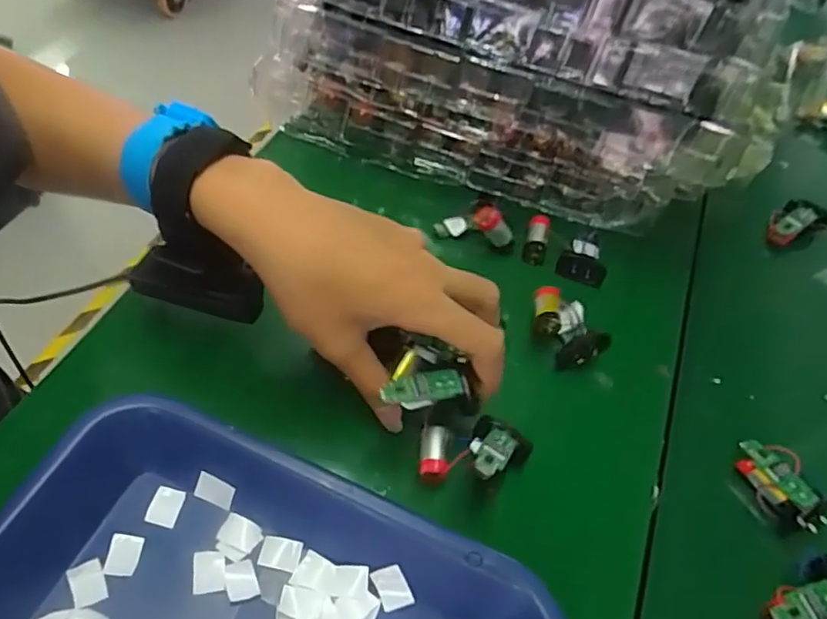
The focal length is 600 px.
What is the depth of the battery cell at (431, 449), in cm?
32.6
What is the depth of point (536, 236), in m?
0.426
